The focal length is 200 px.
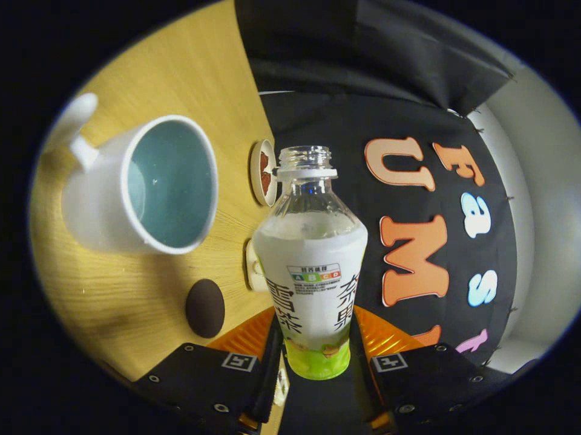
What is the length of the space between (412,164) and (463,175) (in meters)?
0.330

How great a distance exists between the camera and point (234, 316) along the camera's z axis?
25.9 cm

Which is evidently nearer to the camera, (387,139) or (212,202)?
(212,202)

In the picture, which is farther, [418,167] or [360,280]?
[418,167]

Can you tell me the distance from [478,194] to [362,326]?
3.453 feet

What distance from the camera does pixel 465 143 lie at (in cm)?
74.8

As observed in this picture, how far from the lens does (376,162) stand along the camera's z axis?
694mm

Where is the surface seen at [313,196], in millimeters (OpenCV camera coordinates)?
(10, -11, 91)

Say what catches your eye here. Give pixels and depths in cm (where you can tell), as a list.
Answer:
- round coaster (264, 172)
- white mug (142, 186)
- wooden table (179, 79)
- capless juice bottle (313, 271): 8.0 cm

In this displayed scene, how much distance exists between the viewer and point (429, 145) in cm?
72.1

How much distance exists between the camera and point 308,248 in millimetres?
77

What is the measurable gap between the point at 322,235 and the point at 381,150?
79.8cm

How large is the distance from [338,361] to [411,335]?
0.651m

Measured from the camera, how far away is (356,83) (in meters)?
0.729

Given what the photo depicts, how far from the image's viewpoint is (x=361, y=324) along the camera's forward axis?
0.101 meters

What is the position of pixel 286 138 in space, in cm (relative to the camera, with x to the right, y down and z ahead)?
(-2.5, -37.8, 76.6)

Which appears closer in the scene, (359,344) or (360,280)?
(359,344)

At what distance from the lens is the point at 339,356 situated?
0.108 m
